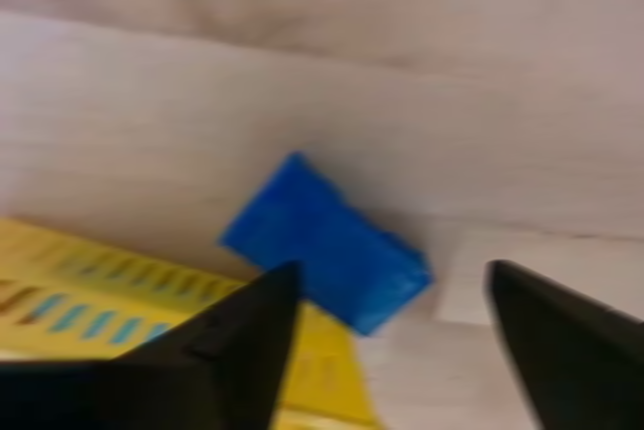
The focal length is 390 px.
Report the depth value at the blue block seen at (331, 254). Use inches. roughly 4.7 inches
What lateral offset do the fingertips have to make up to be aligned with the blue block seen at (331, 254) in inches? 0.8 inches left
